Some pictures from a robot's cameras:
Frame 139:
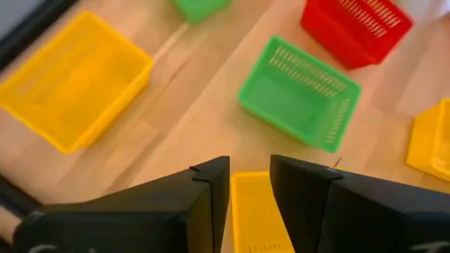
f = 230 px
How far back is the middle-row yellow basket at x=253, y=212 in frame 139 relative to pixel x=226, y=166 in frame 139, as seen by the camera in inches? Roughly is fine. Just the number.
9

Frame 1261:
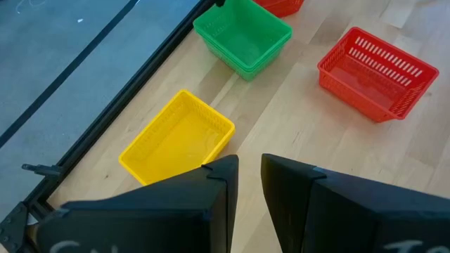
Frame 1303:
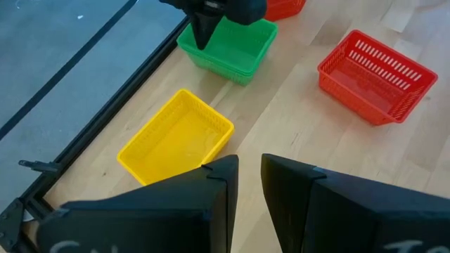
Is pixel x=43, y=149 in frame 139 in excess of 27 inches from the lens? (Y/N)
N

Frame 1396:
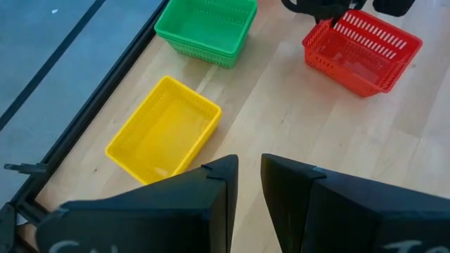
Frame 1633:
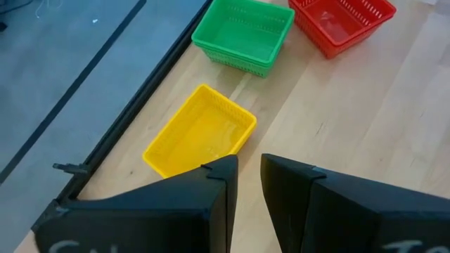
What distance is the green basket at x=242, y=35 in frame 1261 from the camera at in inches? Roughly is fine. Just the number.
19

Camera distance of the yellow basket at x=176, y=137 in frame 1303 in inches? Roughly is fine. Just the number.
16

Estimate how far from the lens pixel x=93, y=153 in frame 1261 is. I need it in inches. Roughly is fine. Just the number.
16

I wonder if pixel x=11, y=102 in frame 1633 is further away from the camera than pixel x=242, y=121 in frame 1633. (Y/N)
Y

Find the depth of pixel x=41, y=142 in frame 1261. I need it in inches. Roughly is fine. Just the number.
50

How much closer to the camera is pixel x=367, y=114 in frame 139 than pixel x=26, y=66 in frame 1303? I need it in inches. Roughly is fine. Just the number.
44

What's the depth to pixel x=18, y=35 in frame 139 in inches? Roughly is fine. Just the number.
12

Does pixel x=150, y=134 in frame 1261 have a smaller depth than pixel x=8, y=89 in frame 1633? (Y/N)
Y

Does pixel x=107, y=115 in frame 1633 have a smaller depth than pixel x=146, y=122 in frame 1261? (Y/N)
N

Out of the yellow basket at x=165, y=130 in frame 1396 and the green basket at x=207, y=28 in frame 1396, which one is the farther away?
green basket

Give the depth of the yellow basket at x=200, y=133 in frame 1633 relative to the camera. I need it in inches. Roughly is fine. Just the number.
16

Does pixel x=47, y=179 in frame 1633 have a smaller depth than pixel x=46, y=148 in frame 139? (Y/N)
N

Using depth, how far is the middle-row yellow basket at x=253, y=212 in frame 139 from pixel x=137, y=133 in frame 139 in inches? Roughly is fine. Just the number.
8

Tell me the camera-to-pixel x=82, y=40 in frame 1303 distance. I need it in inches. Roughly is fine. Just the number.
61

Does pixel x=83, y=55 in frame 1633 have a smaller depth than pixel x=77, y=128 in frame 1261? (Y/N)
N

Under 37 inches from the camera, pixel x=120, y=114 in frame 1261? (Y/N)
Y

